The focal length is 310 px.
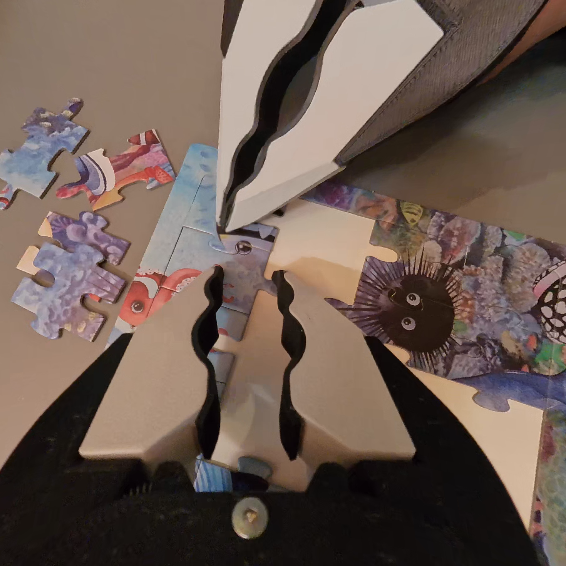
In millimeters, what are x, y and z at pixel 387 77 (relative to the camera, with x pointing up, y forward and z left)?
(59, 98, -29)

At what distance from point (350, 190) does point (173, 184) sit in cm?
9.5

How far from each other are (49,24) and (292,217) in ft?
0.635

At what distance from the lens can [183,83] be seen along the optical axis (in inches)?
7.26

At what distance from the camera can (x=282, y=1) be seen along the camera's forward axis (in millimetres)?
103

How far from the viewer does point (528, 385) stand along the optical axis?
0.495ft

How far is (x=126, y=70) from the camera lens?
0.184 meters

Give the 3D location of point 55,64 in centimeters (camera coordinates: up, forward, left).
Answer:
(12.7, 18.1, 13.6)

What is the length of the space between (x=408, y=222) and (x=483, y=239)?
0.125ft

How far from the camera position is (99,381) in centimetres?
7.3

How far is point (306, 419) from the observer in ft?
0.225

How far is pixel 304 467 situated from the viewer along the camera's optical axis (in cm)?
13.2

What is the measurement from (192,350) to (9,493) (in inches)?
1.86

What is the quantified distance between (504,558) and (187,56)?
24.4cm

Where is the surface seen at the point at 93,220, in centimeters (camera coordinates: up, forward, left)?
(3.2, 15.6, 10.0)

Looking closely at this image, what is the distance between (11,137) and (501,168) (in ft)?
0.883

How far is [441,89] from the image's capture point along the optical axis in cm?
9.4

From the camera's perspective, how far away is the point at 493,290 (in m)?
0.163
